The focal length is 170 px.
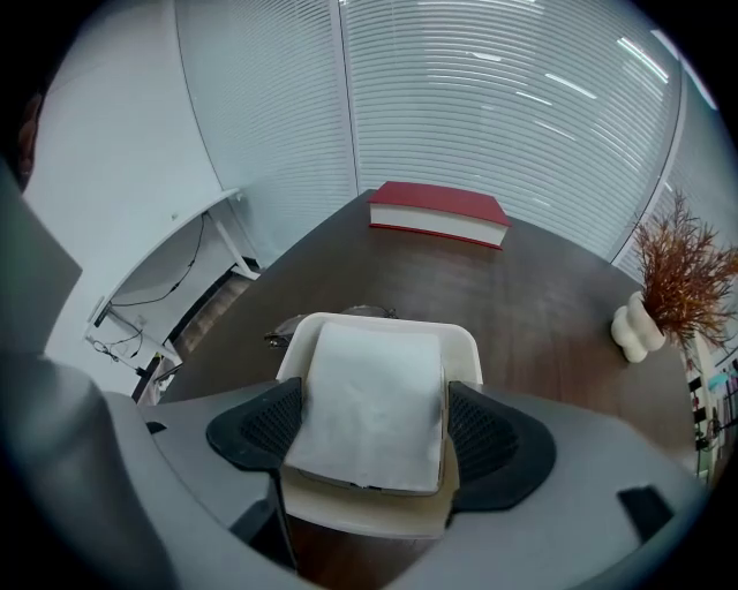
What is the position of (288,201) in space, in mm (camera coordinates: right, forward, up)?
(-450, 831, 519)

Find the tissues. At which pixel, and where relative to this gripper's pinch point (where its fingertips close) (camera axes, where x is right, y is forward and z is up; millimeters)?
(369, 393), offset (6, -12, -5)

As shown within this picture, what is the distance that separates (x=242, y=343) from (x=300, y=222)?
2.989 feet

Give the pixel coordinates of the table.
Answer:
[543,300]

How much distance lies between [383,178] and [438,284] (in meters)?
0.55

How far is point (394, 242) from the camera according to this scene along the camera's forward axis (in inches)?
12.47

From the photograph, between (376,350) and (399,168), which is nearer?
(376,350)

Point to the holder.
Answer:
(359, 507)

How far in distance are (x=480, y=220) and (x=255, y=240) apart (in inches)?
60.60

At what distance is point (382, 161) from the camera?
1.755 feet

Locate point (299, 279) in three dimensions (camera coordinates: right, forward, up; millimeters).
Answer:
(-115, 265, 26)

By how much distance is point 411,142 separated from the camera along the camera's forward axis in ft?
1.47

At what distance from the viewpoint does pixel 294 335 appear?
0.12 metres

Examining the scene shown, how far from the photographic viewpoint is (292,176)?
2.322 ft

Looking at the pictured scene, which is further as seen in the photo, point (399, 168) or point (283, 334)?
point (399, 168)

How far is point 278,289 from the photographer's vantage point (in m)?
0.25

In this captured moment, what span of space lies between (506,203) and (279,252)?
1.40m

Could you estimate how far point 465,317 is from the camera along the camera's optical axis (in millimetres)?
203

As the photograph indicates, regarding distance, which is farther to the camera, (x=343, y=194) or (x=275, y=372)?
(x=343, y=194)

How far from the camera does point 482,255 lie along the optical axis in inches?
11.12
